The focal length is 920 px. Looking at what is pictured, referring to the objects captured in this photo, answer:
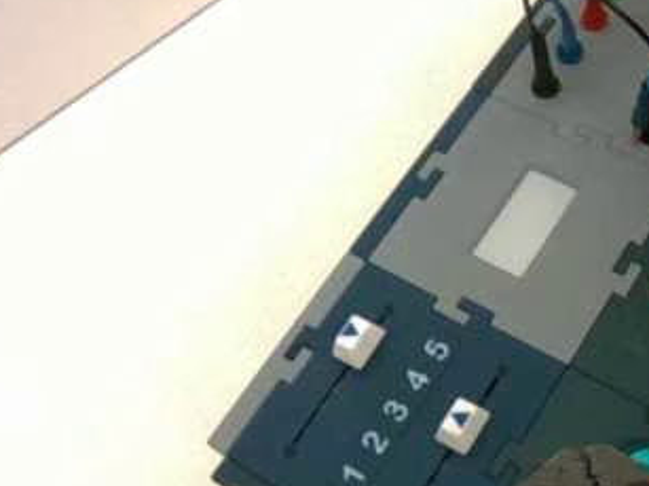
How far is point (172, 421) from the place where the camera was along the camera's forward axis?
0.431m

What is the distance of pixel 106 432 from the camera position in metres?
0.437

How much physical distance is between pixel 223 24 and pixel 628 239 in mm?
280

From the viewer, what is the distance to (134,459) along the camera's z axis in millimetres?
427

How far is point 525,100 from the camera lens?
1.377ft

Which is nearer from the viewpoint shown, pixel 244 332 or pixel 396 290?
pixel 396 290

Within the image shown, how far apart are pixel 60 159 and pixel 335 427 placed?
0.243m

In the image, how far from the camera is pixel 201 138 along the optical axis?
511 mm

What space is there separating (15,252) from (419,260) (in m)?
0.221

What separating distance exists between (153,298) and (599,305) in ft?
0.718

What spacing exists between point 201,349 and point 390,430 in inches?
4.80

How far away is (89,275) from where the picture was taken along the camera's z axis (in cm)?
48.5

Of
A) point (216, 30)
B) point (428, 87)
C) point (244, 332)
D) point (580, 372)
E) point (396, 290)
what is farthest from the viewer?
point (216, 30)

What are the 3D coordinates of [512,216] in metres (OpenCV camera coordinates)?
(0.081, -0.012, 0.391)

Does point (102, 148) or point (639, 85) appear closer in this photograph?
point (639, 85)

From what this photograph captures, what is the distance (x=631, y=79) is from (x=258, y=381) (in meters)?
0.214

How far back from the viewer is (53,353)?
466 millimetres

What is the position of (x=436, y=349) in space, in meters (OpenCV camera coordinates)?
(0.046, 0.043, 0.370)

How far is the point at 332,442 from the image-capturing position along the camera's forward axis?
0.362 meters

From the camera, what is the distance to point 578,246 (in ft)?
1.233

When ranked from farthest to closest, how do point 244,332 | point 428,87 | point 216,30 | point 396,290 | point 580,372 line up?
point 216,30 > point 428,87 > point 244,332 > point 396,290 > point 580,372

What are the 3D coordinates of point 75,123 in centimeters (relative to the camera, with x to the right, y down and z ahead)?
(-12.8, -6.2, 53.8)

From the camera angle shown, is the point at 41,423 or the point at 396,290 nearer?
the point at 396,290
